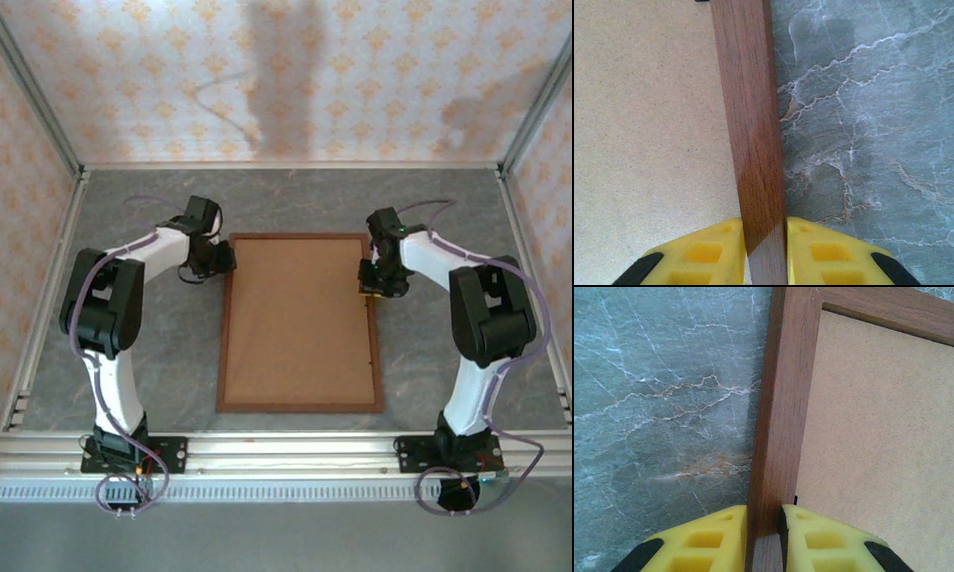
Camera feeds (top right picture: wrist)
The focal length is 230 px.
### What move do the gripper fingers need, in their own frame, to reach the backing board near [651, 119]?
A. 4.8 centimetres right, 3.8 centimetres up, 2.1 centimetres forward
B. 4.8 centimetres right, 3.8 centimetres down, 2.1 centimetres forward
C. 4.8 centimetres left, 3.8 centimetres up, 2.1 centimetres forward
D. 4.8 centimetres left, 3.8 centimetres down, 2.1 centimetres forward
C.

